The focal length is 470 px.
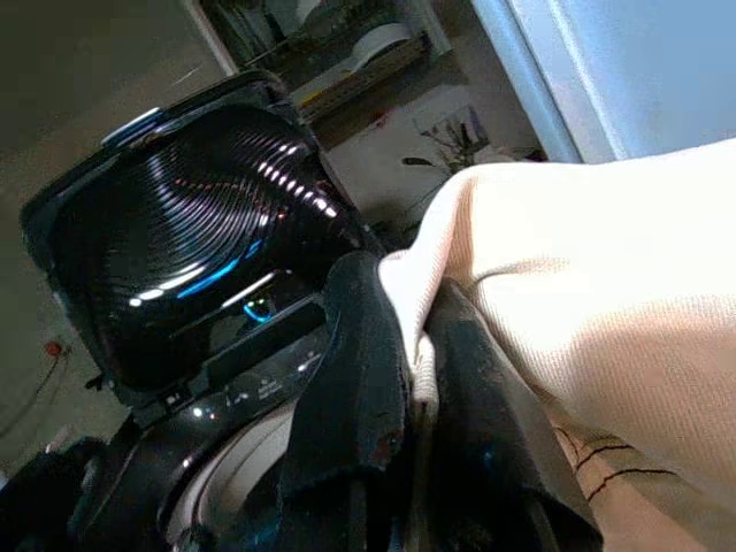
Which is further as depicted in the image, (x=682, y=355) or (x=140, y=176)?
(x=140, y=176)

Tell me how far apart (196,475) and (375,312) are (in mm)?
606

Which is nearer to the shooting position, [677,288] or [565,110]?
[677,288]

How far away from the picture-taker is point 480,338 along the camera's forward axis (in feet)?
0.223

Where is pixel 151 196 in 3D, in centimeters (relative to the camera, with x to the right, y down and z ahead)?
(-37.2, -12.7, 80.1)

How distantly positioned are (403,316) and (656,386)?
3.8 cm

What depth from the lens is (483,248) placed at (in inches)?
3.46

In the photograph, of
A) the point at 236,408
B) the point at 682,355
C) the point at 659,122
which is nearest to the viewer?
the point at 682,355

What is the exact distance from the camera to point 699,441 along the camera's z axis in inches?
2.48

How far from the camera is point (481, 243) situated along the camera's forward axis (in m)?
0.088

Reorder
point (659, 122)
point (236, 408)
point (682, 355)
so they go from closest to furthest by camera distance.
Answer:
1. point (682, 355)
2. point (659, 122)
3. point (236, 408)

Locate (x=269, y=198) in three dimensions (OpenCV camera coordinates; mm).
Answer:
(-161, -118, 767)

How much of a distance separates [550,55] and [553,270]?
0.250 m

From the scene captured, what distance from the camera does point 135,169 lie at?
31.40 inches

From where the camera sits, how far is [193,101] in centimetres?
78.4

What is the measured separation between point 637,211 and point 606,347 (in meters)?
0.029

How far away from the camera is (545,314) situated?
79mm

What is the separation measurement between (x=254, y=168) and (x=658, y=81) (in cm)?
64.3

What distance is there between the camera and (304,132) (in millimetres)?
793

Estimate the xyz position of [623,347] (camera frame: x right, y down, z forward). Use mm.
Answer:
(38, 12, 70)

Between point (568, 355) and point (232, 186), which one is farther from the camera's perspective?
point (232, 186)

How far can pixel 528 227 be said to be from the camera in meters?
0.088

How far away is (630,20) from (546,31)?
2.13 inches
